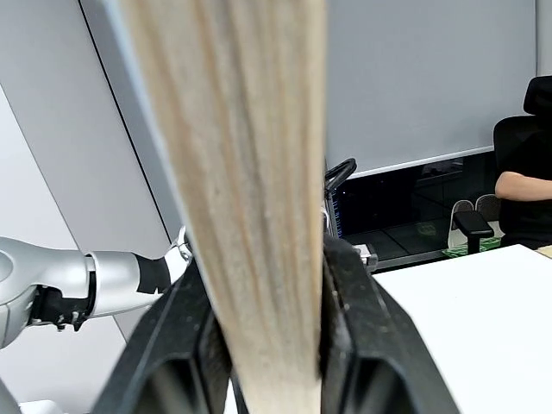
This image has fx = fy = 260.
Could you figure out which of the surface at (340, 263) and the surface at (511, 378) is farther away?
It's the surface at (511, 378).
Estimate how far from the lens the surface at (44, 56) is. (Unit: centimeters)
It's roughly 94.4 centimetres from the lens.
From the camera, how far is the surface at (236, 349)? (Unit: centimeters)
Depth: 6.3 centimetres.
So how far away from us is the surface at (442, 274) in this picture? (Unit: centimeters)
It's about 55.6 centimetres away.
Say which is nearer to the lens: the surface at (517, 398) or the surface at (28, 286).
The surface at (28, 286) is closer to the camera.
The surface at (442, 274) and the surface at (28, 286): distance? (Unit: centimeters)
It's about 67.0 centimetres.
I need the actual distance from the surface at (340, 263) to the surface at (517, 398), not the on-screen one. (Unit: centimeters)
Somewhere around 42.3 centimetres.
